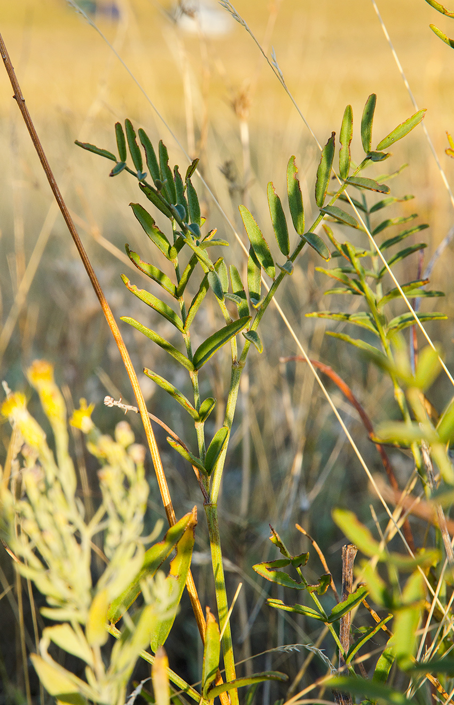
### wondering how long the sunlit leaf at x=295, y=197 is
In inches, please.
1.0

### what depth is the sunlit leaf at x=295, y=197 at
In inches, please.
8.9

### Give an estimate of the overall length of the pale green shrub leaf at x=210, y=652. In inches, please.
1.0

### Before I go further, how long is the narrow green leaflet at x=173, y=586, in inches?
1.7

